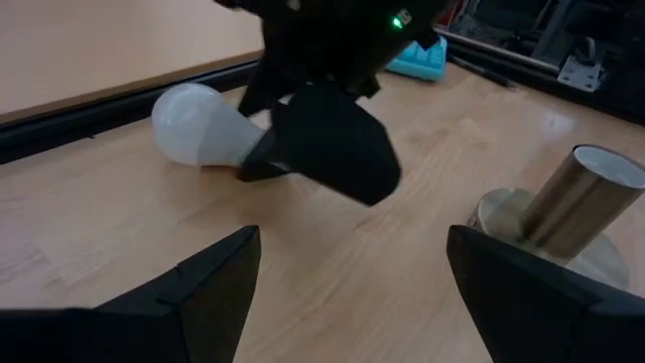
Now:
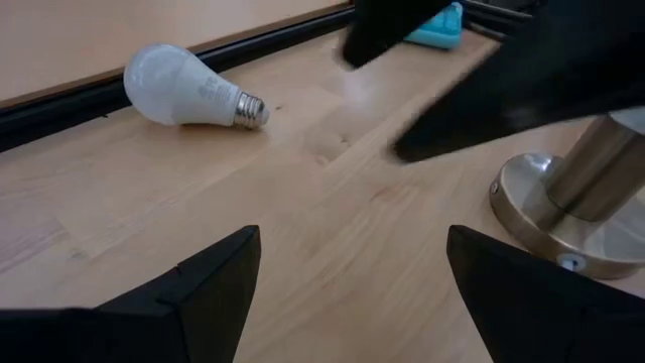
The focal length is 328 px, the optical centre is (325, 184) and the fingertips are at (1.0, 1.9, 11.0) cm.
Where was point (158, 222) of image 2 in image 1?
[140, 249]
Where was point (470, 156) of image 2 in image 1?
[449, 190]
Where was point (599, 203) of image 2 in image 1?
[567, 240]
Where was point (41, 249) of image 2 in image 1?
[16, 276]
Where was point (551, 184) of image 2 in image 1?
[524, 219]
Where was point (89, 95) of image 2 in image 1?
[80, 115]
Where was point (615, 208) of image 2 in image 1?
[581, 246]
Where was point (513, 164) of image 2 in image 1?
[489, 199]
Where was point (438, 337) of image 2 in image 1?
out of view
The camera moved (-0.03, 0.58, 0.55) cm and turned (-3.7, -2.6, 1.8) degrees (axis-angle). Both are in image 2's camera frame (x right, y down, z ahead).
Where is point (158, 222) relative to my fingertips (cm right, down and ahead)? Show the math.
Match in image 1: (140, 249)
Lens distortion: small
With the camera's turn undone = (140, 249) rotated by (3.7, 2.6, -1.8) degrees = (163, 231)
Parallax in y = 231 - 222 = 9 px, too small to triangulate
Depth ≈ 17.3 cm
Right of the camera = (x - centre x) · depth / focal length = (158 - 325) · 17.3 / 328 = -8.8 cm
Down from the camera = (y - centre y) · depth / focal length = (222 - 184) · 17.3 / 328 = 2.0 cm
Offset = (right, down, depth) - fingertips = (-8.8, 2.0, 17.3) - (1.0, 1.9, 11.0) = (-9.8, 0.1, 6.3) cm
Between the fingers? no
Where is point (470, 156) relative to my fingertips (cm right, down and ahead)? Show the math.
Match in image 1: (449, 190)
Lens distortion: small
With the camera's turn undone = (449, 190) rotated by (3.7, 2.6, -1.8) degrees = (466, 165)
Parallax in y = 165 - 156 = 9 px, too small to triangulate
Depth ≈ 26.0 cm
Right of the camera = (x - centre x) · depth / focal length = (470 - 325) · 26.0 / 328 = 11.5 cm
Down from the camera = (y - centre y) · depth / focal length = (156 - 184) · 26.0 / 328 = -2.2 cm
Offset = (right, down, depth) - fingertips = (11.5, -2.2, 26.0) - (1.0, 1.9, 11.0) = (10.5, -4.1, 15.0) cm
Between the fingers? no
